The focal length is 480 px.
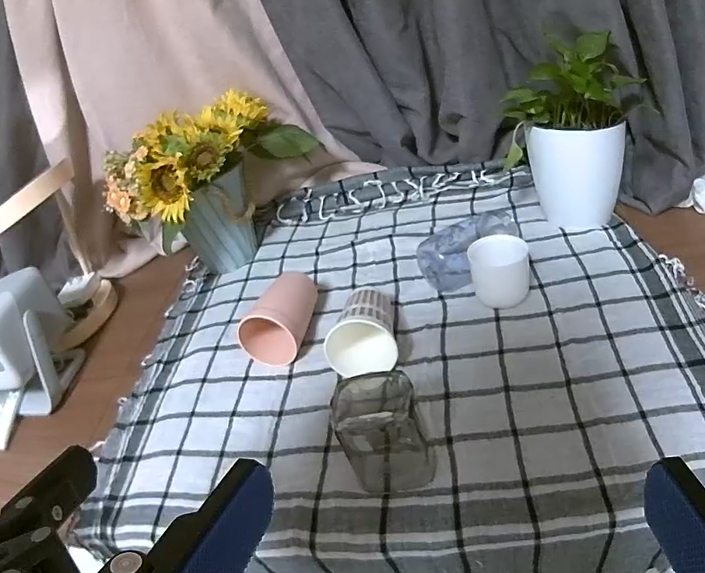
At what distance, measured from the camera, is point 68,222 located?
853mm

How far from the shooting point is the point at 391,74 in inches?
28.04

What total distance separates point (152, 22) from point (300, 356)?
62.0 cm

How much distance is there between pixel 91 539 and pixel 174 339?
315 mm

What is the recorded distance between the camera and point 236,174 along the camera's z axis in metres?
0.724

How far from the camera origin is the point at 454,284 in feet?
1.877

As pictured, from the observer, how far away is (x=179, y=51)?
720mm

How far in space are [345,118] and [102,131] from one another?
457mm

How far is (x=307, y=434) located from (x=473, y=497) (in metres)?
0.180

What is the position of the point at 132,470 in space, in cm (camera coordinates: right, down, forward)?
(-26.2, 19.8, 48.0)

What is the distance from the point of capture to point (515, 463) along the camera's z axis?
360 millimetres

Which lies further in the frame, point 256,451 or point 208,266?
point 208,266

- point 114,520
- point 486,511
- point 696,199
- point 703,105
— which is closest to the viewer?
point 486,511

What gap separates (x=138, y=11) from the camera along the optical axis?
2.171 ft

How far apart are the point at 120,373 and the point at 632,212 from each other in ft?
2.671

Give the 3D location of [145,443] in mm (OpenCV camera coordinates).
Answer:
(-253, 175, 510)

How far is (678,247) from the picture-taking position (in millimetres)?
535

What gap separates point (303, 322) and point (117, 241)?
0.649m

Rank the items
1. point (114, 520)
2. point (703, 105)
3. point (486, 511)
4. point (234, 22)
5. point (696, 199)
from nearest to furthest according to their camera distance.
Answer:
point (486, 511) < point (114, 520) < point (703, 105) < point (696, 199) < point (234, 22)

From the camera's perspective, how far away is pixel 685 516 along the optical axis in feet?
0.231

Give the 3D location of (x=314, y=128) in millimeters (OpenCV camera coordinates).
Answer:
(-77, -285, 837)

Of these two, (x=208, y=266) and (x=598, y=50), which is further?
(x=208, y=266)

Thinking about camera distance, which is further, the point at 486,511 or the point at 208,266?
the point at 208,266
